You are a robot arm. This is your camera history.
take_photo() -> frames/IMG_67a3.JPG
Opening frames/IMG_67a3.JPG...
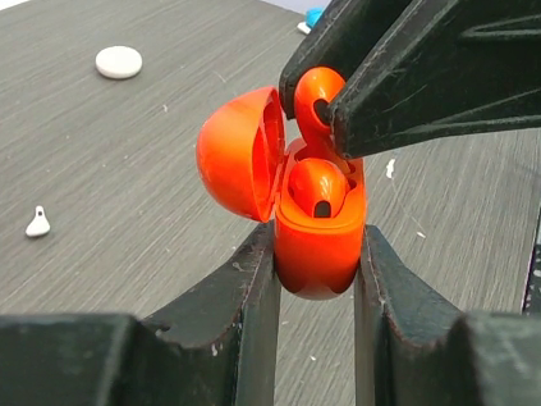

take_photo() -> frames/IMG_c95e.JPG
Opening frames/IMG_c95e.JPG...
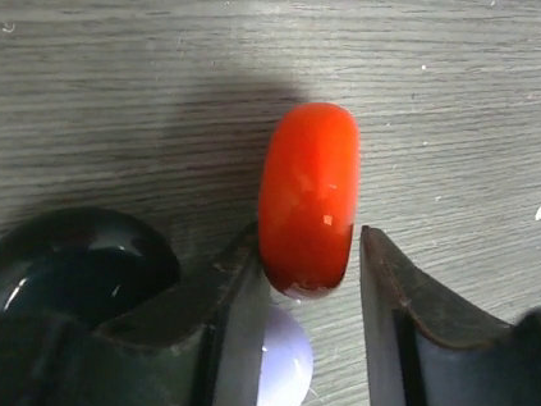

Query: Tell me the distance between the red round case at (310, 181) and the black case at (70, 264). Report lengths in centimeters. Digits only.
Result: 5
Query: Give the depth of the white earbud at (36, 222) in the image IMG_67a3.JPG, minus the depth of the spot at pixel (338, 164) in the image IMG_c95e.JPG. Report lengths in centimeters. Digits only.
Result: 29
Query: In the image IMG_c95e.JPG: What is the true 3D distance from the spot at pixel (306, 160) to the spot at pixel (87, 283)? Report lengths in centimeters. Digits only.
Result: 6
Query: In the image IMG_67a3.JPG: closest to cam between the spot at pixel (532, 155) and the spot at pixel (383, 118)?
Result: spot at pixel (383, 118)
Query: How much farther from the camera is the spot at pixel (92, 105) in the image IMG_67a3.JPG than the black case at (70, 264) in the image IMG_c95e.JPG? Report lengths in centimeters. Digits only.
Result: 42
